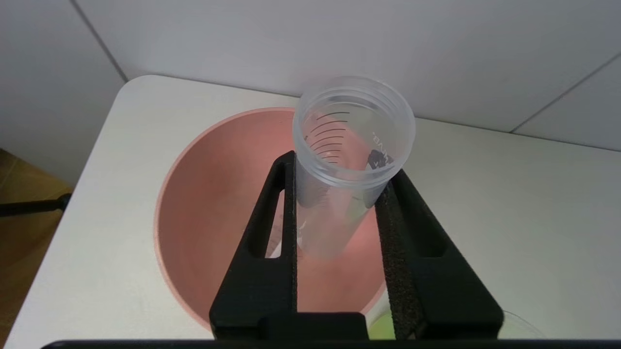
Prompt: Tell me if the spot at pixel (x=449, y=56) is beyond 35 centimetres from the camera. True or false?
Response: false

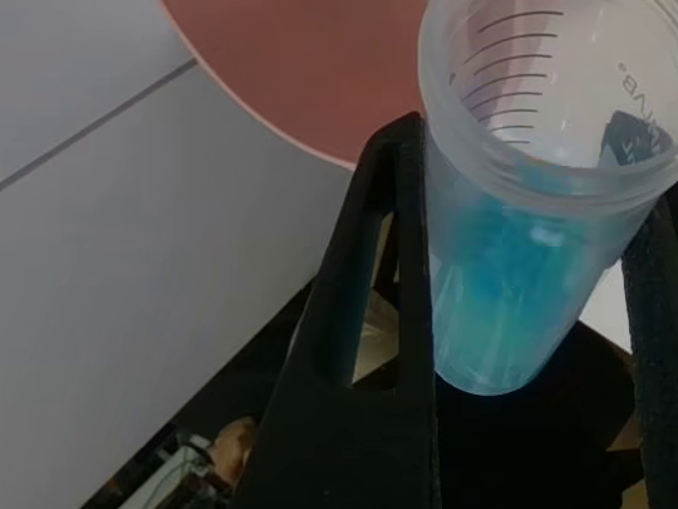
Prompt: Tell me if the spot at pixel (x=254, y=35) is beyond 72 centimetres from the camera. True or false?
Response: false

